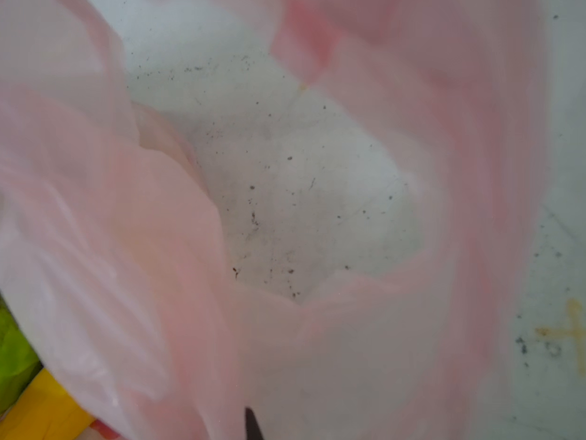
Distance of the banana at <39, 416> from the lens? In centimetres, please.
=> approx. 10.6 centimetres
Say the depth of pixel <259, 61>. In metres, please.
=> approx. 0.178 metres
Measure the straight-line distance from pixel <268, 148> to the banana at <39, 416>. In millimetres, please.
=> approx. 153 millimetres
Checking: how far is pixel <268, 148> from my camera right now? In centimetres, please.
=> approx. 16.7 centimetres
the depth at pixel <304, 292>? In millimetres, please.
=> approx. 150 millimetres
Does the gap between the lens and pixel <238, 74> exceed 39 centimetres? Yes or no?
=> no
